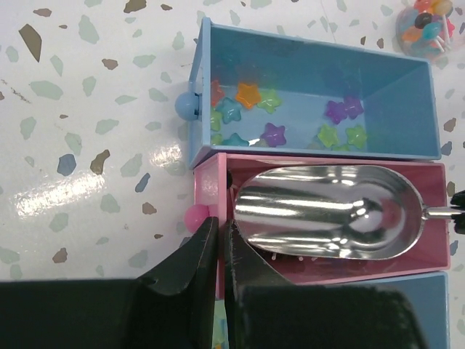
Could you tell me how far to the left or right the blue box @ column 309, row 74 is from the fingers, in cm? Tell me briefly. For the blue box @ column 309, row 74: 6.5 cm to the right.
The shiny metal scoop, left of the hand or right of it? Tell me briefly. Right.
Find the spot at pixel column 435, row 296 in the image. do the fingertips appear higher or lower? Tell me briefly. The fingertips are higher in the image.
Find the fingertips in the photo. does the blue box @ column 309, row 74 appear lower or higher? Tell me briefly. The blue box @ column 309, row 74 is higher in the photo.
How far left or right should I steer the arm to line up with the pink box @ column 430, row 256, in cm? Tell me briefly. 14.1 cm to the right, more or less.
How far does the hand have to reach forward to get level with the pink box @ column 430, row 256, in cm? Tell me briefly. Approximately 0.6 cm.
